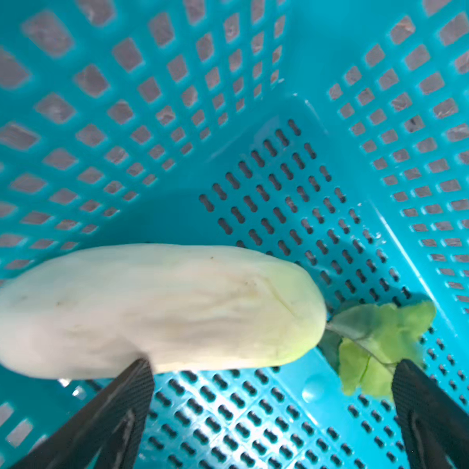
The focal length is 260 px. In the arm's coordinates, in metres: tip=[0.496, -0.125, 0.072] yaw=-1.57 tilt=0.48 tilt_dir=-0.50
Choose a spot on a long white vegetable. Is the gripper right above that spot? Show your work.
Long white vegetable: at (151, 313)
Spot straight below the gripper: (260, 356)
Offset right in the image ~ -0.041 m
Offset up in the image ~ 0.021 m
Image right, in the arm's axes = (cos(yaw), sin(yaw)) = (cos(-1.57), sin(-1.57)) = (0.001, -1.000)
Image up, in the arm's axes = (-sin(yaw), cos(yaw)) = (1.000, 0.001)
Move = offset right * image right + offset up * image up = -0.041 * (0.001, -1.000) + 0.021 * (1.000, 0.001) = (0.021, 0.041) m
Target = tip + move = (0.496, -0.125) + (0.021, 0.041) = (0.517, -0.084) m
Length of the move = sqrt(0.021**2 + 0.041**2) = 0.046 m
Lined up (within 0.02 m)? 0.046 >= 0.02, so no
